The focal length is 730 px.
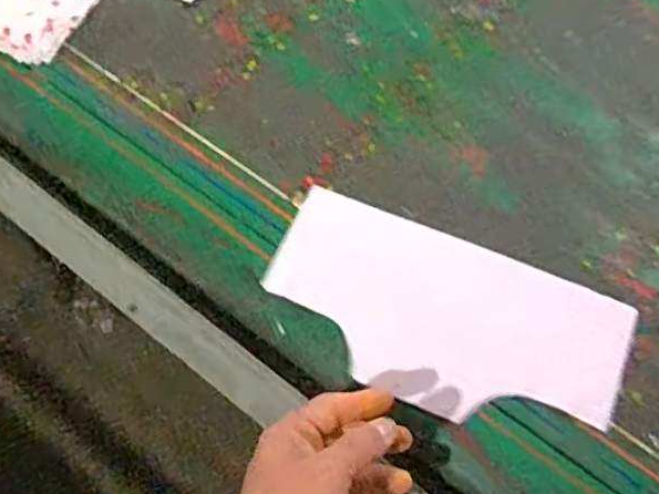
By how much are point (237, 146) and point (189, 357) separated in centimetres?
22.9

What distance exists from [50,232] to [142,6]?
309 mm

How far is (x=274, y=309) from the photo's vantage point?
0.676 meters

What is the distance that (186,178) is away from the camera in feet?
2.441

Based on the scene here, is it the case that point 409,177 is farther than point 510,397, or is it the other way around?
point 409,177

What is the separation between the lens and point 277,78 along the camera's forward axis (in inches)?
31.84

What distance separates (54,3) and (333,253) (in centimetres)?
45.1

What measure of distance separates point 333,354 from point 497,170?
262mm

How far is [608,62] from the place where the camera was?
0.808 metres

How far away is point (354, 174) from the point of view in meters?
0.747

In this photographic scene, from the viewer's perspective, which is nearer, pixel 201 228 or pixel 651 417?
pixel 651 417

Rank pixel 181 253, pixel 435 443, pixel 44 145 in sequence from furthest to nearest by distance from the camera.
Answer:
pixel 44 145 > pixel 181 253 > pixel 435 443

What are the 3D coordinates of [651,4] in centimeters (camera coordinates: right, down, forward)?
(38.0, -28.6, 85.9)

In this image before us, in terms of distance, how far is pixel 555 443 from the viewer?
617mm

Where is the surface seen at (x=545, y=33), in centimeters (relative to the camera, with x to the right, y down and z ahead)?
(24.5, -24.1, 82.6)

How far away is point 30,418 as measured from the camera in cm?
75.0

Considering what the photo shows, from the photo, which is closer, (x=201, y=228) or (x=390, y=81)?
(x=201, y=228)

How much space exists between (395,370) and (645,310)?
24.1 cm

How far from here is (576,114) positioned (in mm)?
769

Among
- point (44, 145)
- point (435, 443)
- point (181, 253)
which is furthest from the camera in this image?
point (44, 145)

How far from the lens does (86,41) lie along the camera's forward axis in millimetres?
830

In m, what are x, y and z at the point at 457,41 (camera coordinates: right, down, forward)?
(0.144, -0.229, 0.815)

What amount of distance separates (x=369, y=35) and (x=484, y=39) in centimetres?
13.0
